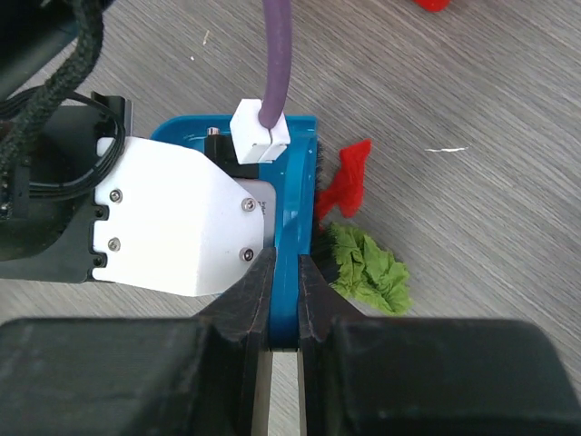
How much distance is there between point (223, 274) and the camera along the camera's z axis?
136 millimetres

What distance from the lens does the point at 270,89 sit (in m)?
0.109

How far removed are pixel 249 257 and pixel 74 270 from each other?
73 mm

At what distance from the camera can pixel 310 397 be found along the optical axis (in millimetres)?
62

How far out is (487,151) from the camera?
22.3 centimetres

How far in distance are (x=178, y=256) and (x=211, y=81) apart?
0.553 ft

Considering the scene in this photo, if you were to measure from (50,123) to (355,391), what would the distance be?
16.3 centimetres

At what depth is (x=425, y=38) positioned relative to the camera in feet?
0.748

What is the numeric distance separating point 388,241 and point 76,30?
204 mm

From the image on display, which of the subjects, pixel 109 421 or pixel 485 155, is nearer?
pixel 109 421

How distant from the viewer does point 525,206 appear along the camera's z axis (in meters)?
0.220

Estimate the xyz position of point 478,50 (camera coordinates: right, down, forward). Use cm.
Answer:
(11.8, -10.6, 22.2)

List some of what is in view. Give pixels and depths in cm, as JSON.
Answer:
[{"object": "blue brush", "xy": [295, 209], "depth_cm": 15.1}]

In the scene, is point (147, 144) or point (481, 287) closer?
point (147, 144)

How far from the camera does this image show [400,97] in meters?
0.232

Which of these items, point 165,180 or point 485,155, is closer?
point 165,180

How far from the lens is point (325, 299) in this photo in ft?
0.305

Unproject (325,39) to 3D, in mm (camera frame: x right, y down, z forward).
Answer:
(23, -121, 240)
